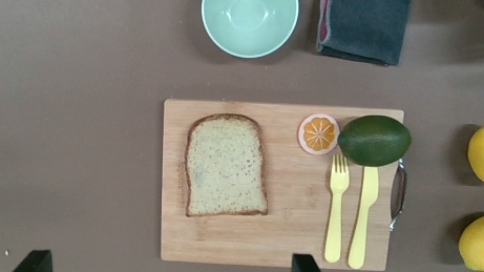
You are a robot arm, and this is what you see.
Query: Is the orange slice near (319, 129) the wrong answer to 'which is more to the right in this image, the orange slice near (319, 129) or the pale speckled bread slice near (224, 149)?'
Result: No.
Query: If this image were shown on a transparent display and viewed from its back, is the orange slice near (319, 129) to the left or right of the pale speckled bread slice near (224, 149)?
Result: Left.
